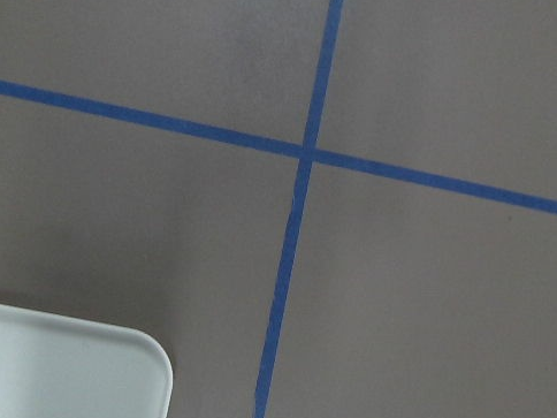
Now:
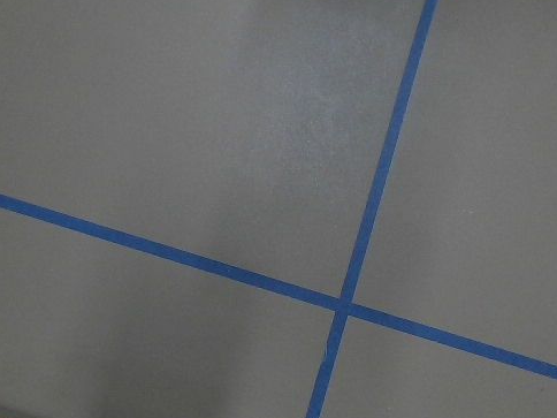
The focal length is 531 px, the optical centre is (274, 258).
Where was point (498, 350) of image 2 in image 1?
[466, 183]
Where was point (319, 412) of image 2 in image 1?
[292, 261]
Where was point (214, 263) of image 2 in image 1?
[167, 119]
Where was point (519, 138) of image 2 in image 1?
out of view
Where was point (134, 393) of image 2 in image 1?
[99, 260]
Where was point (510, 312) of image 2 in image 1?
[476, 144]
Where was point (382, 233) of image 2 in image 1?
[341, 73]
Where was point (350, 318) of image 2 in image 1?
[315, 164]
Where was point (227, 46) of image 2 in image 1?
out of view
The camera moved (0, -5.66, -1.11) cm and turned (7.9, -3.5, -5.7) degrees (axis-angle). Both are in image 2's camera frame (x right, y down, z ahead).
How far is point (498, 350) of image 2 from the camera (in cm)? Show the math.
Same point in image 1: (466, 183)
Lens distortion: small
With the camera's turn undone = (466, 183) rotated by (-7.9, 3.5, 5.7) degrees = (505, 277)
Parallax in y = 277 - 350 = -73 px
Pixels from centre = 277 - 258 = 19 px
Depth = (focal length * move down - pixels from centre * move ahead) / parallax = (531 * (-5.66) - 19 * (-1.11)) / (-73) = (-3005.46 - (-21.09)) / (-73) = -2984.37 / (-73) = 40.9 cm
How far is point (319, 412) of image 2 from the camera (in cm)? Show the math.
Same point in image 1: (292, 261)
Lens distortion: small
With the camera's turn undone = (292, 261) rotated by (-7.9, 3.5, 5.7) degrees = (321, 338)
Parallax in y = 338 - 412 = -74 px
Pixels from centre = 338 - 258 = 80 px
Depth = (focal length * move down - pixels from centre * move ahead) / parallax = (531 * (-5.66) - 80 * (-1.11)) / (-74) = (-3005.46 - (-88.8)) / (-74) = -2916.66 / (-74) = 39.4 cm
